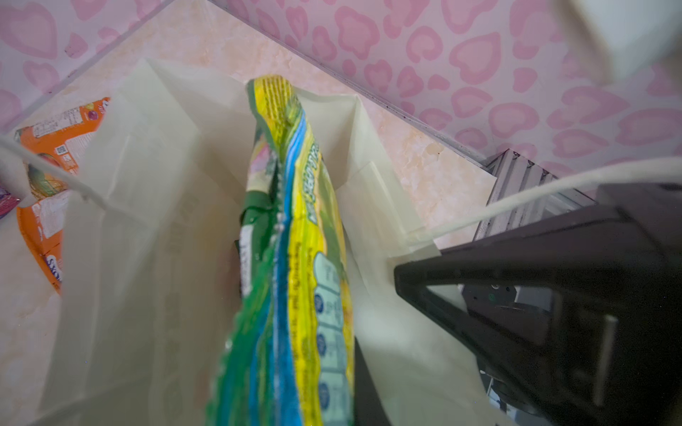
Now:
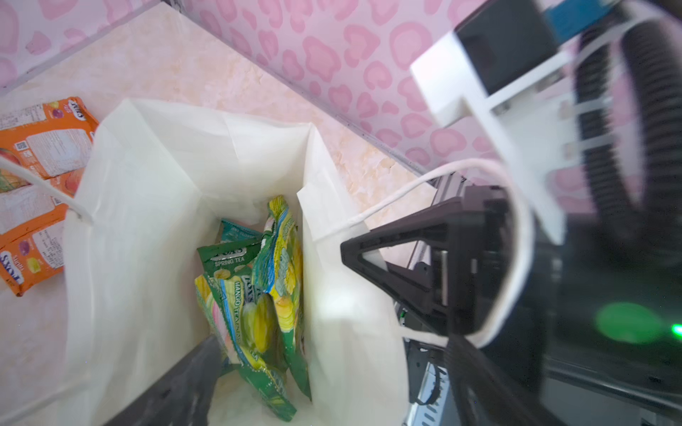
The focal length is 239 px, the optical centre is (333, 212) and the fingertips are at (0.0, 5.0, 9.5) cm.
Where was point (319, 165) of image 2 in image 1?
[365, 154]
